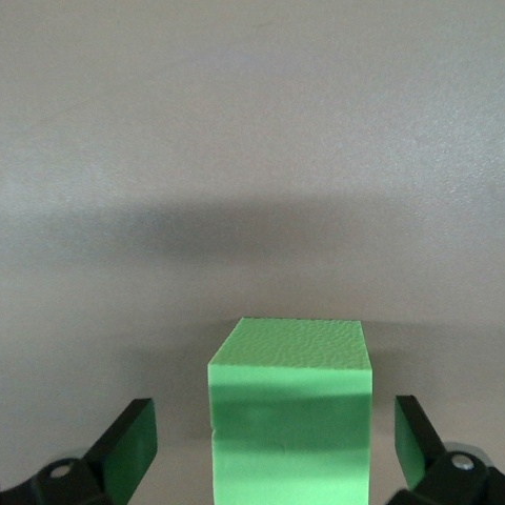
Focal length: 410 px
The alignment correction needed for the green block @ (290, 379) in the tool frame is 0.6 centimetres right and 1.6 centimetres up.
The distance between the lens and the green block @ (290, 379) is 14.9 centimetres.
